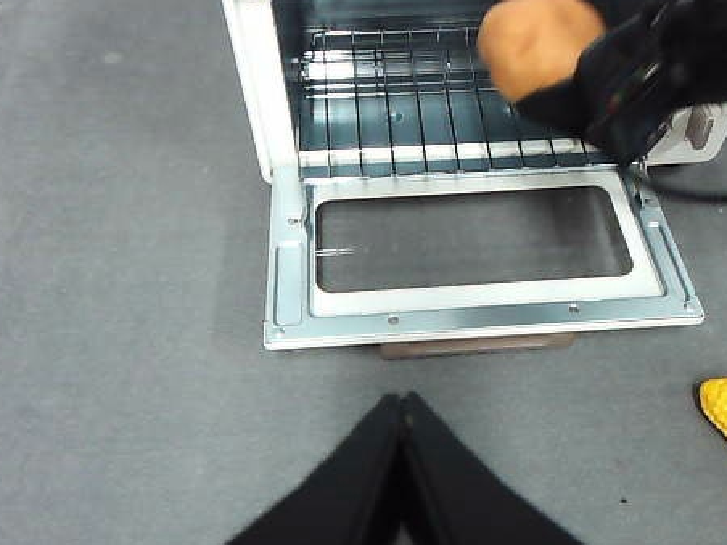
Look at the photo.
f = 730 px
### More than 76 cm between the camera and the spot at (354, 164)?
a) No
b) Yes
a) No

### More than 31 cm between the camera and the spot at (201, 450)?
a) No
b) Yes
b) Yes

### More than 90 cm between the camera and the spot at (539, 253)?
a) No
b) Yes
a) No

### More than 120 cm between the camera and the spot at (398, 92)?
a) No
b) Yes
a) No

